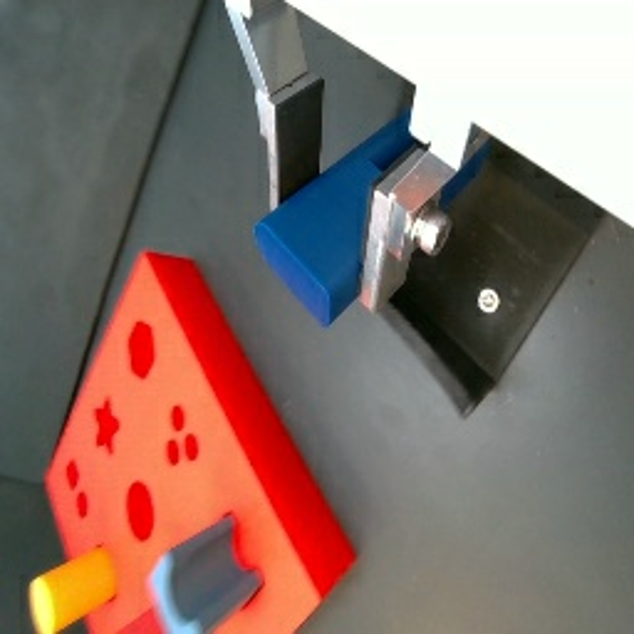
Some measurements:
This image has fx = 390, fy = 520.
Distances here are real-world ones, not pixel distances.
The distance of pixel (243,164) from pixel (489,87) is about 10.6 inches.
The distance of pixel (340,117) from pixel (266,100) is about 5.9 inches.
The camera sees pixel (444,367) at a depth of 6.6 inches.
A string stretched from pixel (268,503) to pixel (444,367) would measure 5.0 inches.
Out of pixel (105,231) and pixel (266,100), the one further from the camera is pixel (105,231).
